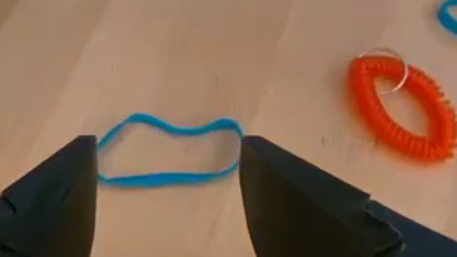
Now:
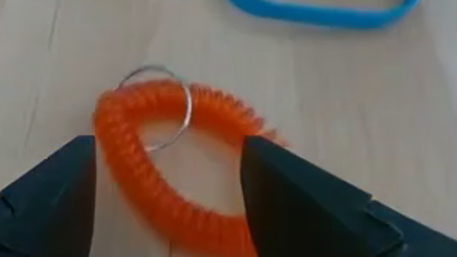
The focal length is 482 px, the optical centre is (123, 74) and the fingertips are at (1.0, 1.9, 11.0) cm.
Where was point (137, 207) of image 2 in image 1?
[366, 119]
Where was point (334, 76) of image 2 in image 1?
out of view
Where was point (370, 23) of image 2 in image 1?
out of view
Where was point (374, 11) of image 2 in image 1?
out of view
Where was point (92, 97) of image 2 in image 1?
[348, 56]
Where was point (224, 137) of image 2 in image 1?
[420, 98]
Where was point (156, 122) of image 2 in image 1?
[384, 79]
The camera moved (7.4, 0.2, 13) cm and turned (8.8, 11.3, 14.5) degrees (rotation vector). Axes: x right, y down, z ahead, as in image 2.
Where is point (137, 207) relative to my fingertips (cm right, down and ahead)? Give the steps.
In image 1: (366, 119)
Lens distortion: small
Without the rotation = (366, 119) rotated by (-8.8, -11.3, -14.5) degrees = (272, 141)
Parallax in x = 272 − 137 = 135 px
Pixels from centre = 272 − 123 = 149 px
Depth = (focal length × move right − pixels from centre × move ahead) ÷ parallax = (482 × 7.4 − 149 × 13) ÷ 135 = (3566.8 − 1937) ÷ 135 = 1629.8 ÷ 135 = 12.1 cm
Right of the camera = (x − centre x) × depth ÷ focal length = (137 − 123) × 12.1 ÷ 482 = 0.4 cm
Down from the camera = (y − centre y) × depth ÷ focal length = (207 − 74) × 12.1 ÷ 482 = 3.3 cm
From the fingertips = (right, down, depth) − fingertips = (0.4, 3.3, 12.1) − (1.0, 1.9, 11.0) = (-0.6, 1.4, 1.1) cm
Between the fingers? maybe
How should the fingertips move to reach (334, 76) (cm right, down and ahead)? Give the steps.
In image 1: out of view, so can't triangulate
Estimated depth ≈ 14.7 cm
Right of the camera = (x − centre x) × depth ÷ focal length = (334 − 123) × 14.7 ÷ 482 = 6.4 cm
Down from the camera = (y − centre y) × depth ÷ focal length = (76 − 74) × 14.7 ÷ 482 = 0.1 cm
From the fingertips = (right, down, depth) − fingertips = (6.4, 0.1, 14.7) − (1.0, 1.9, 11.0) = (5.4, -1.8, 3.7) cm
Between the fingers? no
